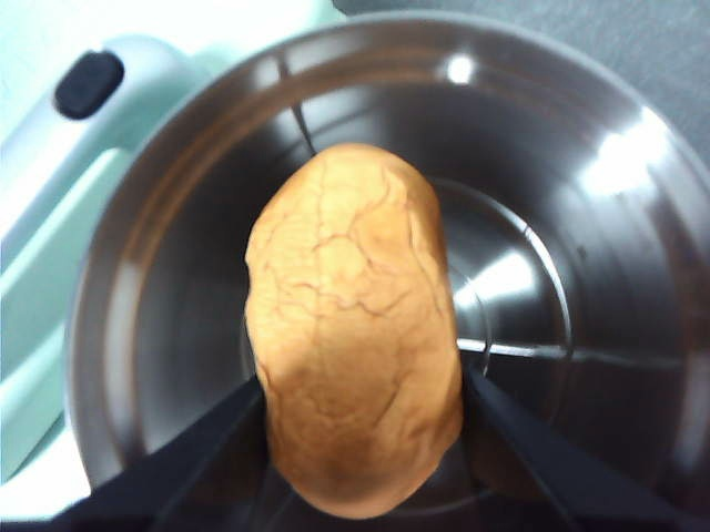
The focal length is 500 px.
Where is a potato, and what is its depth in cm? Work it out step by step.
Location: (351, 321)
Endpoints: (252, 345), (454, 317)
Size in the image = √((454 − 252)² + (345 − 317)²) = 204 px
Actual size ≈ 4.2 cm
Distance from the camera = focal length × actual size / size in the image = 500 × 4.2 / 204 = 10.3 cm
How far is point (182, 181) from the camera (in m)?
0.131
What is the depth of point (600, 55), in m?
0.258
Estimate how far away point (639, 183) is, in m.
0.114
